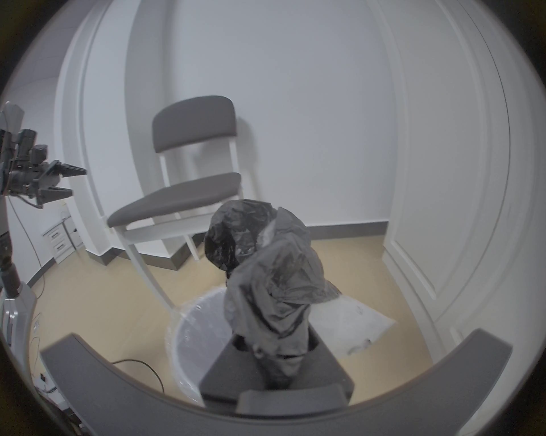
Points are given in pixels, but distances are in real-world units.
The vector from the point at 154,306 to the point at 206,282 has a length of 10.9 inches.
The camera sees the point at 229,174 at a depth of 20.7 inches.
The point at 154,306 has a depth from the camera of 19.2 inches.
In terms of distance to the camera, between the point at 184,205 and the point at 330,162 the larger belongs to the point at 330,162.
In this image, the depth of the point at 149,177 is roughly 22.1 inches.
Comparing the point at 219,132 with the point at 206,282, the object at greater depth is the point at 206,282.
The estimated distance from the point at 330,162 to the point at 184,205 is 25.3 inches.
